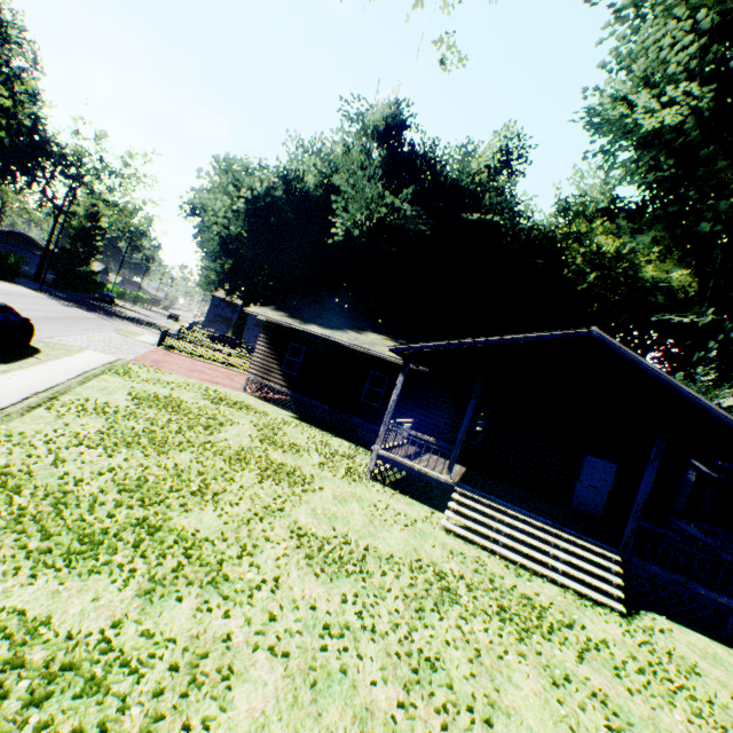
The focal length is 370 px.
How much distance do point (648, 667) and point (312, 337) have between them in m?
17.0

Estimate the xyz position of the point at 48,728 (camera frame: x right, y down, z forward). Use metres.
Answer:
(-2.51, 2.86, 2.89)

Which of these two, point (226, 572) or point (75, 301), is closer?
point (226, 572)

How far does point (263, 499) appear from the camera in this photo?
323 inches

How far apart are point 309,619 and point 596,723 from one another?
404 centimetres

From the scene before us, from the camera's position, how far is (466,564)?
8.52 metres

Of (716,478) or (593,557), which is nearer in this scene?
(593,557)

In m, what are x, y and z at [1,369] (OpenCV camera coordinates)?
(-10.41, 0.08, 10.46)

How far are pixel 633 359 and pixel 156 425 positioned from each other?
13.5 meters

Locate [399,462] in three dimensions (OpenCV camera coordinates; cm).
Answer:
(110, 323, 1238)

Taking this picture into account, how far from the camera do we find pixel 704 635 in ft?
30.1

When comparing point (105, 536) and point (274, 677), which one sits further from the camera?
point (105, 536)

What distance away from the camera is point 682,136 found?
20234 millimetres

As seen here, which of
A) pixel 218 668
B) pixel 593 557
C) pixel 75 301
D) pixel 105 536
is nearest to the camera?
pixel 218 668

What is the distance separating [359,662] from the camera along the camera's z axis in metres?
4.60

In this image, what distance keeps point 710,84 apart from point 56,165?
66660 mm

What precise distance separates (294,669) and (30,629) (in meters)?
2.69

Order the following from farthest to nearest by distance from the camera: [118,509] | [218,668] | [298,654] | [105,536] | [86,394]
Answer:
[86,394] → [118,509] → [105,536] → [298,654] → [218,668]

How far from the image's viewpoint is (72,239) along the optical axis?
64562 mm

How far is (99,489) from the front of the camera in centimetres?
639

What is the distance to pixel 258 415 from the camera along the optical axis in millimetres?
16469

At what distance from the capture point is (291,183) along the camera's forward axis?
2419 cm

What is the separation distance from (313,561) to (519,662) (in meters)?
3.57
